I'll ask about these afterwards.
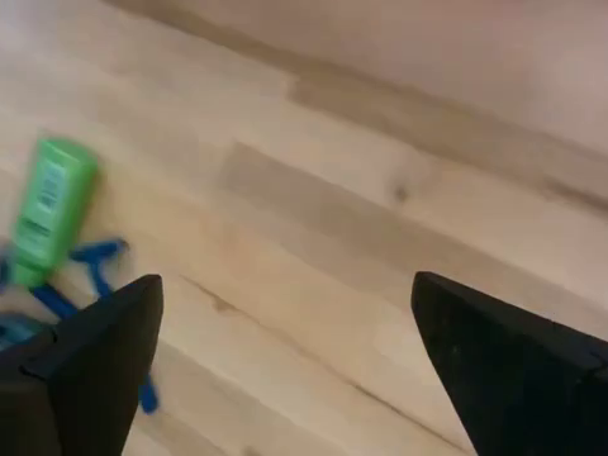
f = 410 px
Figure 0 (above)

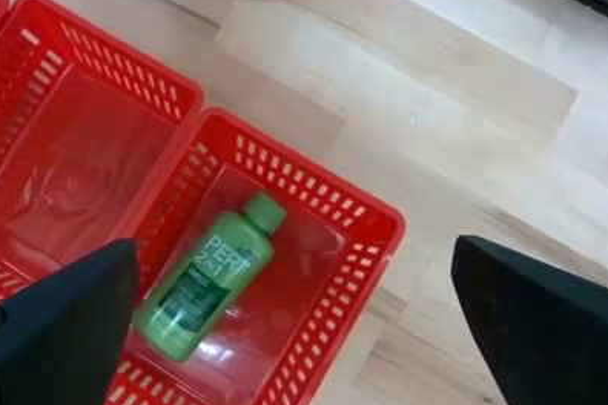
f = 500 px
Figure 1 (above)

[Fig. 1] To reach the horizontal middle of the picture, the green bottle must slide right.
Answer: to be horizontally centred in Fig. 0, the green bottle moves right.
